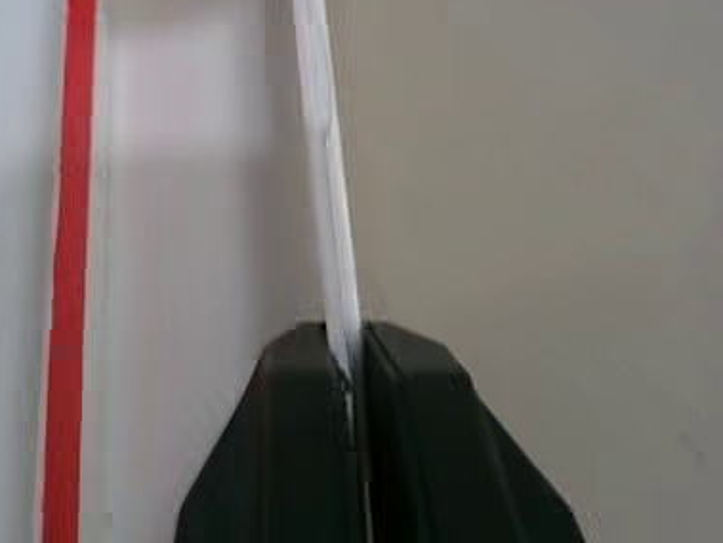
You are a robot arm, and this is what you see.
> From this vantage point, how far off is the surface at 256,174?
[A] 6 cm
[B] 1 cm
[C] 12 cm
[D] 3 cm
C
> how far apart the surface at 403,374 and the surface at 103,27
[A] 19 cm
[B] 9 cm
B
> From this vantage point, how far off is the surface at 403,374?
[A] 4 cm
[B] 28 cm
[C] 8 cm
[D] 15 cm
C
